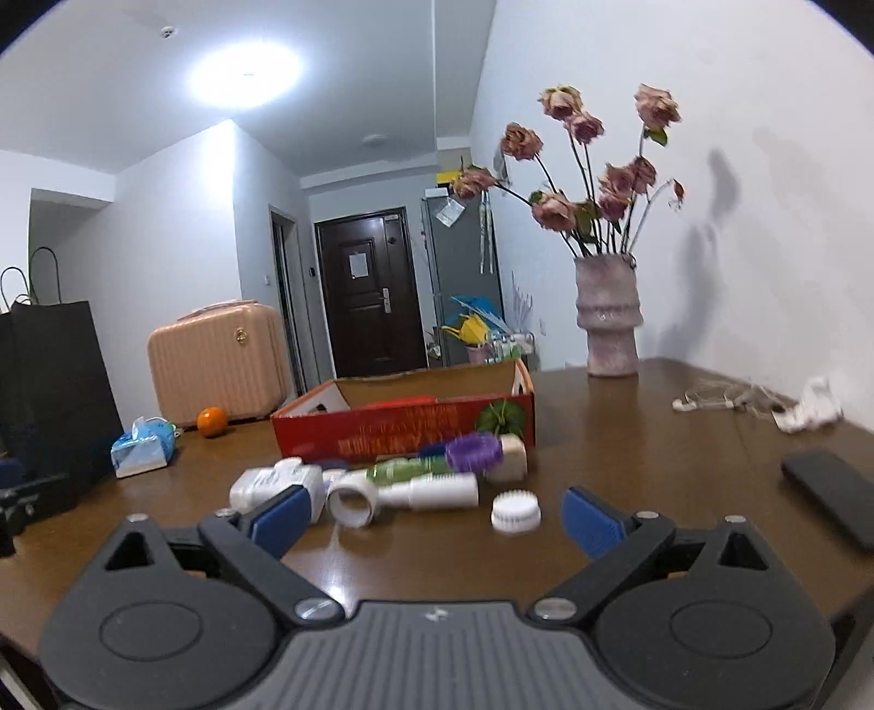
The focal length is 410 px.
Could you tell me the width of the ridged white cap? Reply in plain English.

About 1.6 inches, judging by the image.

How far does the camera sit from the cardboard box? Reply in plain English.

19.0 inches, roughly.

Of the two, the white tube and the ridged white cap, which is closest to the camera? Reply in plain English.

The nearer one is the ridged white cap.

